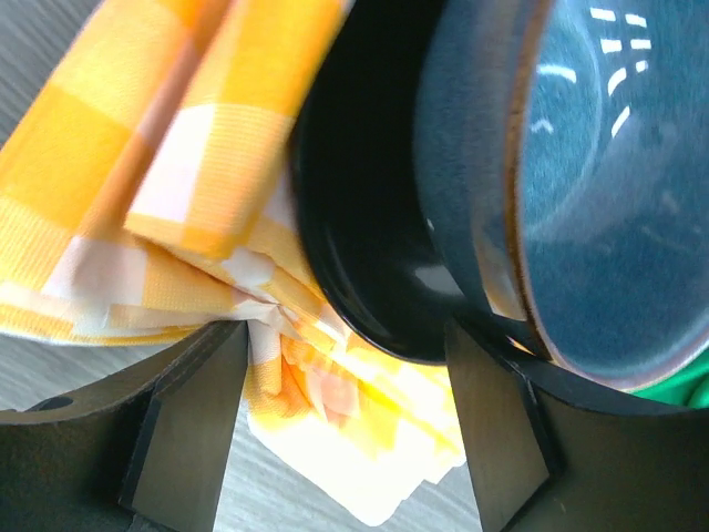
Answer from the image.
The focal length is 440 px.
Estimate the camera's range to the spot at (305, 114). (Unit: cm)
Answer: Approximately 11.4 cm.
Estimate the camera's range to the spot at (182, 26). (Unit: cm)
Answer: Approximately 9.5 cm.
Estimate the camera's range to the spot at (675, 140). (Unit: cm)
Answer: Approximately 14.6 cm.
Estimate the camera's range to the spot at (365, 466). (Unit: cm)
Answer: Approximately 16.5 cm.
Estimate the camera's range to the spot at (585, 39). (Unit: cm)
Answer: Approximately 14.1 cm.
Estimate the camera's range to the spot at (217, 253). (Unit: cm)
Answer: Approximately 10.1 cm.
